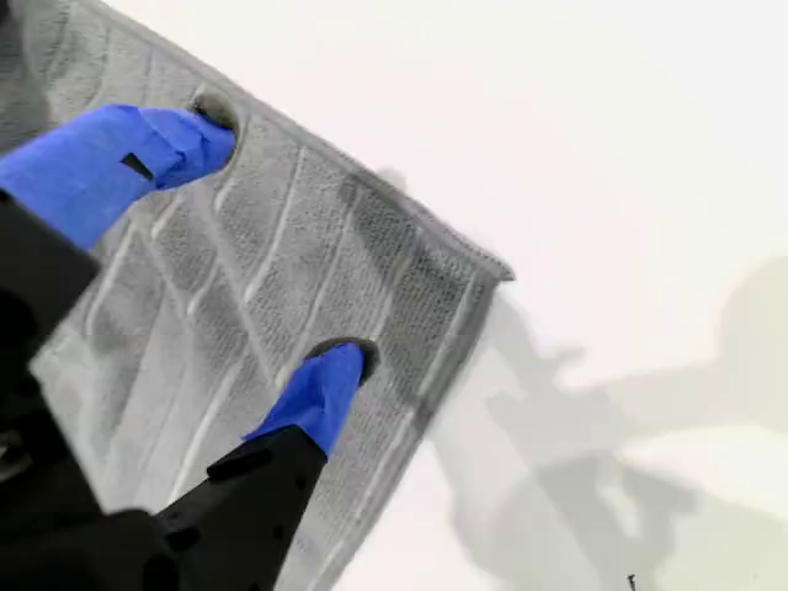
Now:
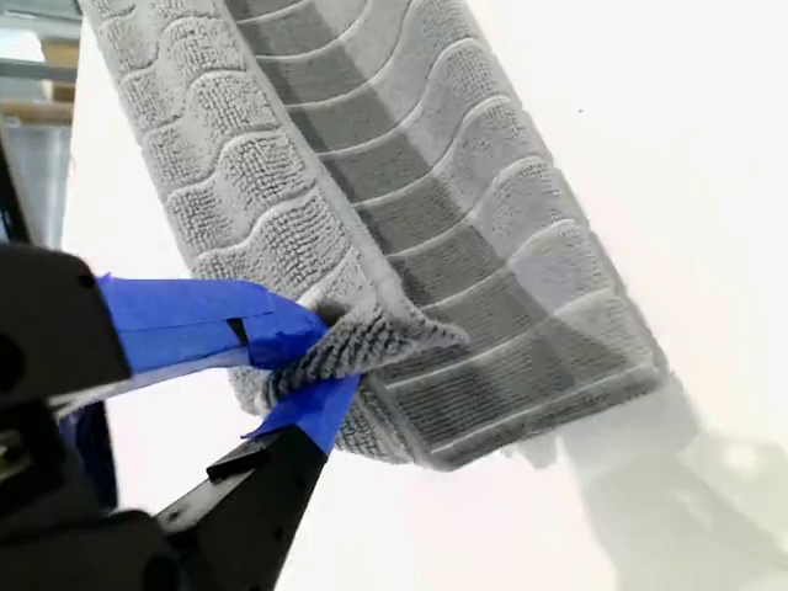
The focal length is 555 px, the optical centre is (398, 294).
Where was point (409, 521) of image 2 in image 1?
out of view
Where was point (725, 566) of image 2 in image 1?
out of view
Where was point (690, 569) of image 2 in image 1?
out of view
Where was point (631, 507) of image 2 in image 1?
out of view
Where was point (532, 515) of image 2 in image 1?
out of view
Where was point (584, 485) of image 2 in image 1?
out of view
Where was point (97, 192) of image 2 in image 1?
out of view
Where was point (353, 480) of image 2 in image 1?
out of view
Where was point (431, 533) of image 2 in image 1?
out of view
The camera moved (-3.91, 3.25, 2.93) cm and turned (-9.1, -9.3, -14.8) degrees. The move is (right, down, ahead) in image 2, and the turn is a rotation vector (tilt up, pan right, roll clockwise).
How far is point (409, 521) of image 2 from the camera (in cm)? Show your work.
Same point in image 1: out of view, so can't triangulate
Depth by eye ≈ 22.1 cm
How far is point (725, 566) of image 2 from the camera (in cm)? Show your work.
Same point in image 1: out of view, so can't triangulate
Depth by eye ≈ 15.2 cm
